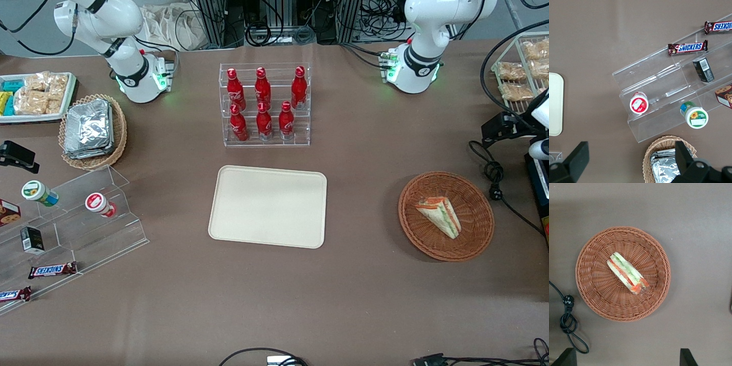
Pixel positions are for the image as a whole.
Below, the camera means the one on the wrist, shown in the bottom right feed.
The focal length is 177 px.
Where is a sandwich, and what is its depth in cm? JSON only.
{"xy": [627, 273], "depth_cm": 49.5}
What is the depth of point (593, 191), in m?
0.540
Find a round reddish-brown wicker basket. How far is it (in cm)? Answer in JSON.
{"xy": [596, 287], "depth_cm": 59.2}
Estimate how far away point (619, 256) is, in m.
0.534
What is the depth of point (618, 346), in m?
0.655
